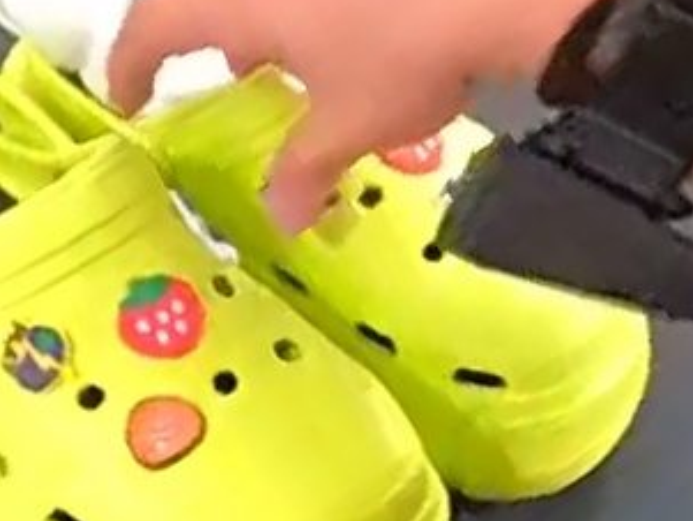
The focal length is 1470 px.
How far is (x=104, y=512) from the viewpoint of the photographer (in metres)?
0.415

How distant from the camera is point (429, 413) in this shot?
47.1 cm

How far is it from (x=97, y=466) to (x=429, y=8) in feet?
0.518

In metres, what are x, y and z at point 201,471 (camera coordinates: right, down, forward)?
(-0.041, 0.060, 0.415)

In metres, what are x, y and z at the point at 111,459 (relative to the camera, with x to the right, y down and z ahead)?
(-0.067, 0.057, 0.417)

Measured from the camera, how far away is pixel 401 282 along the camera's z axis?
47.2cm

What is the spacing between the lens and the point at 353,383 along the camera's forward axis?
1.417 feet

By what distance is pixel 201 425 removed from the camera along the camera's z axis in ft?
1.374

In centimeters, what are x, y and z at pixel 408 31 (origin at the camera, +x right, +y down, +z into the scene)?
(1.6, -5.8, 38.4)

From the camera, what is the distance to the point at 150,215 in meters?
0.444

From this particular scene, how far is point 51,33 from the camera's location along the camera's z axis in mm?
494

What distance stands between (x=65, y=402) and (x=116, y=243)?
50mm

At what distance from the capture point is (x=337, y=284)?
1.569 ft

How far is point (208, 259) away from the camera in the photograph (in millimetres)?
447
